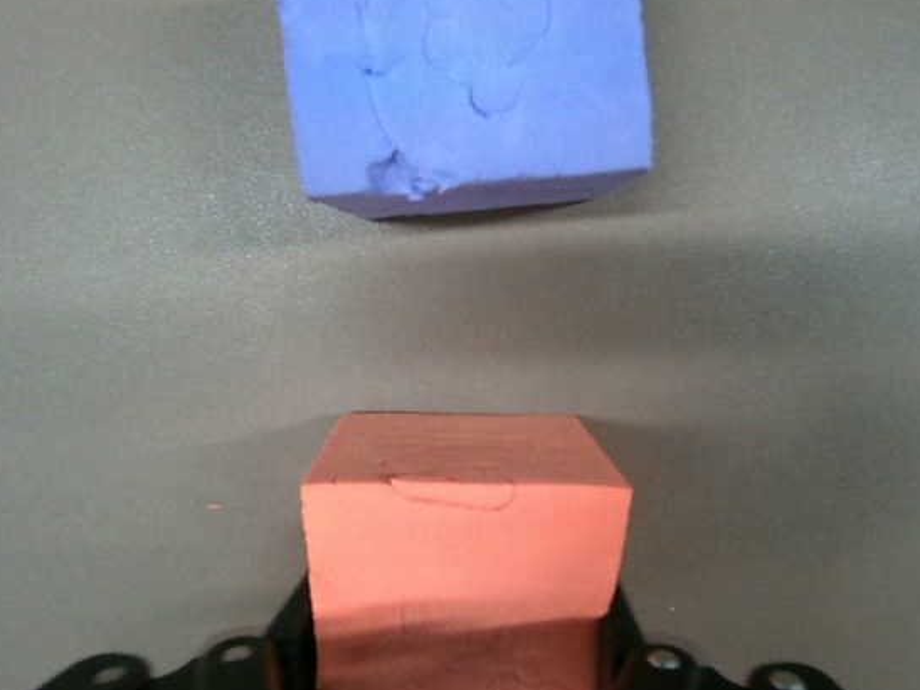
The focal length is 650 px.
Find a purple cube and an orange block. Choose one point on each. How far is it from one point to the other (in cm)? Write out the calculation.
Purple cube: at (466, 79), depth ≈ 11.2 cm
Orange block: at (463, 517), depth ≈ 12.6 cm
Difference across the image ≈ 7.9 cm
Depth difference = 12.6 - 11.2 = 1.4 cm
Total distance = √(difference across the image² + depth difference²) = √(7.9² + 1.4²) = 8.0 cm
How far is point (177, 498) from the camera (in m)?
0.179
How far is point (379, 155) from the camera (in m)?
0.114
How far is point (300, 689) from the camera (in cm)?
12.5
